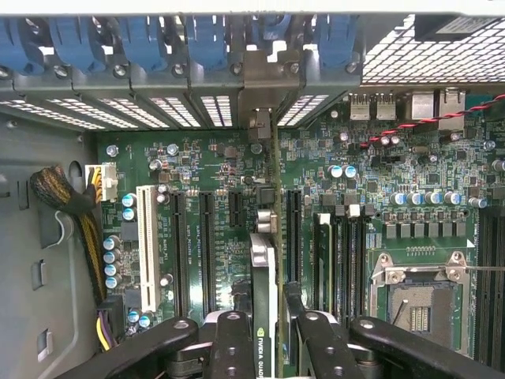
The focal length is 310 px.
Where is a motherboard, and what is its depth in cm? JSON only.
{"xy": [379, 233], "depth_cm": 22.7}
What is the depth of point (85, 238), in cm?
20.3
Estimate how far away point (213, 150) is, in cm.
21.9
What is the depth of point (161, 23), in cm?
9.8
